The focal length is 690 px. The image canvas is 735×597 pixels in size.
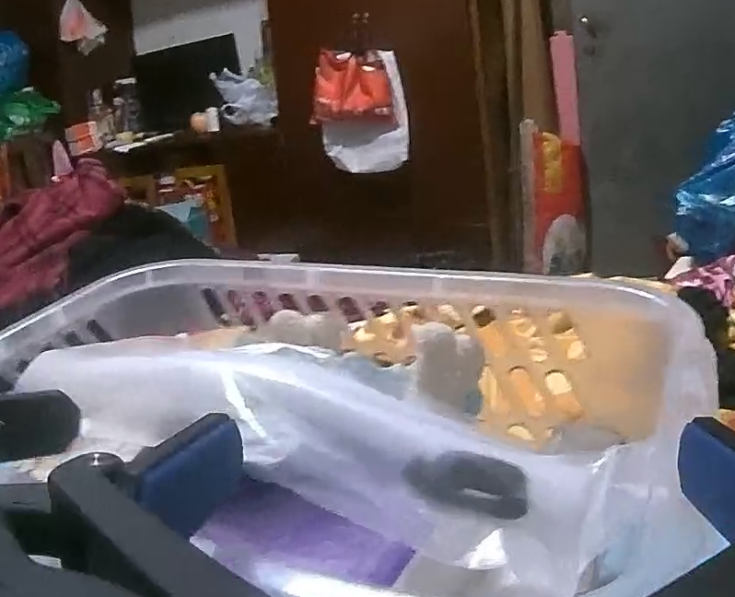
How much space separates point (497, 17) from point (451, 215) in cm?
77.7

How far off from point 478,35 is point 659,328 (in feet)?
7.365

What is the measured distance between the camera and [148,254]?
141.1 centimetres

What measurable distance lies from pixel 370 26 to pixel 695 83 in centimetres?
122.8

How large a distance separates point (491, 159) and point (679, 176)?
0.733 metres

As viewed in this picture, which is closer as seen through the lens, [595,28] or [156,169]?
[595,28]

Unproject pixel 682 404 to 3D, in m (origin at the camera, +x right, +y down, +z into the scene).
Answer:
(0.089, 0.032, 0.181)

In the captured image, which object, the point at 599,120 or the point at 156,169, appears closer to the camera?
the point at 599,120

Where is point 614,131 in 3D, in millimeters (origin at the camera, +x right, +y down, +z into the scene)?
(924, -630, 2427)

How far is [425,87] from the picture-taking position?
2.361 m

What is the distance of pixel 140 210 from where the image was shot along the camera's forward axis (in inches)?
58.34

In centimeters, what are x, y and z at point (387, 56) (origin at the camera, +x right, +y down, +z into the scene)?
(5.7, -85.3, 233.9)

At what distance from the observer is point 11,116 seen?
276.4 centimetres

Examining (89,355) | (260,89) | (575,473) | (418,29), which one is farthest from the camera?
(260,89)

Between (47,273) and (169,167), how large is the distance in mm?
1745

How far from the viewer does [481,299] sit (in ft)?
0.972

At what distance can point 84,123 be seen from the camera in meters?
3.049

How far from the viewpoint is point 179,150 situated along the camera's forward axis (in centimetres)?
284.9

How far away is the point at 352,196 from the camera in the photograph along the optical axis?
2.593 meters

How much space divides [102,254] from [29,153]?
1887mm

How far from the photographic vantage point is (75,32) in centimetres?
291.5

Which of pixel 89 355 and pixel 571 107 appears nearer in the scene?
pixel 89 355

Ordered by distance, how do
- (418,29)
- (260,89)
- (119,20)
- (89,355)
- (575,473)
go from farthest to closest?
(119,20) > (260,89) > (418,29) > (89,355) > (575,473)
